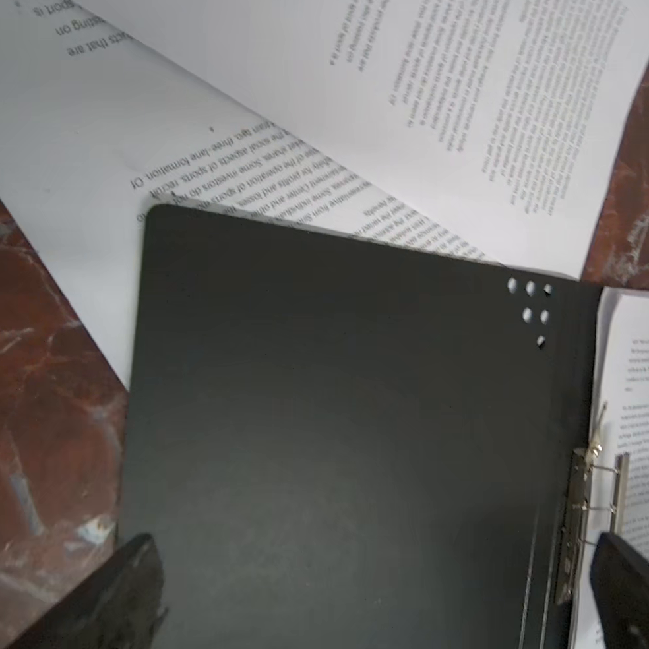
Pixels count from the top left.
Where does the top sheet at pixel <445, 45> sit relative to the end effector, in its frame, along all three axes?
right by 38 millimetres / up by 97 millimetres / forward by 192 millimetres
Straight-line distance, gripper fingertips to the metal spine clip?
249 millimetres
